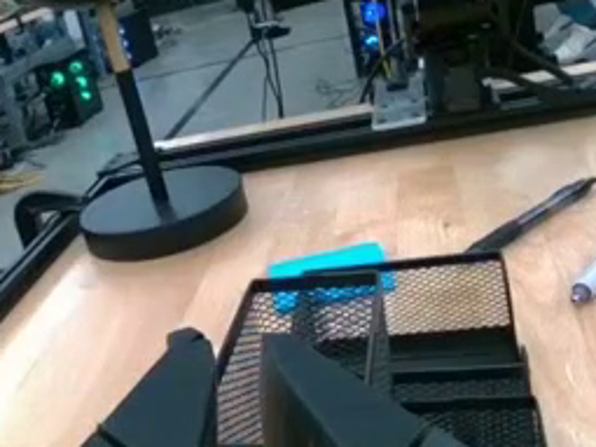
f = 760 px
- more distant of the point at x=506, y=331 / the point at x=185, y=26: the point at x=185, y=26
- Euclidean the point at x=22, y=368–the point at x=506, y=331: 31 centimeters
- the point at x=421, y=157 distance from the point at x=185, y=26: 551 centimeters
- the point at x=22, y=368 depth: 50 centimeters
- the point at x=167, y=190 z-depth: 68 centimeters
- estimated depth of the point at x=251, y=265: 58 centimeters
